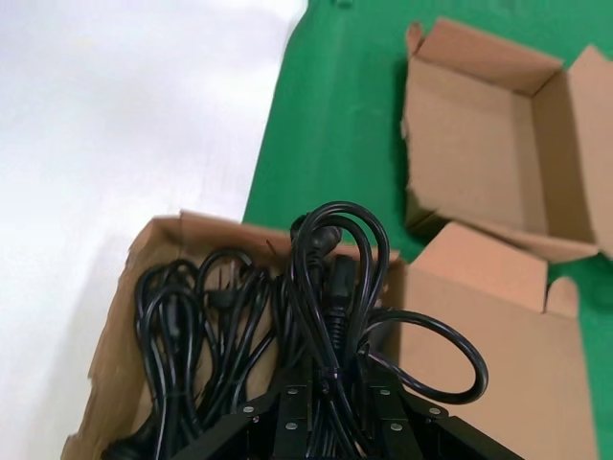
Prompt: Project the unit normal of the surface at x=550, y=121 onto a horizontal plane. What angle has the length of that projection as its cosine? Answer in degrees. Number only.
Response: 6

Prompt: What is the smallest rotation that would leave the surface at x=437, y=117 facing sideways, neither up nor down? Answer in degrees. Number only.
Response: 88

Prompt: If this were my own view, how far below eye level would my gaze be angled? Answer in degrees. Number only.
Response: 66

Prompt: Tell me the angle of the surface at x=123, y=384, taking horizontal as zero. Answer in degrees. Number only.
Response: 62

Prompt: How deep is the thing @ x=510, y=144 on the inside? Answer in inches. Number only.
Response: 2.0

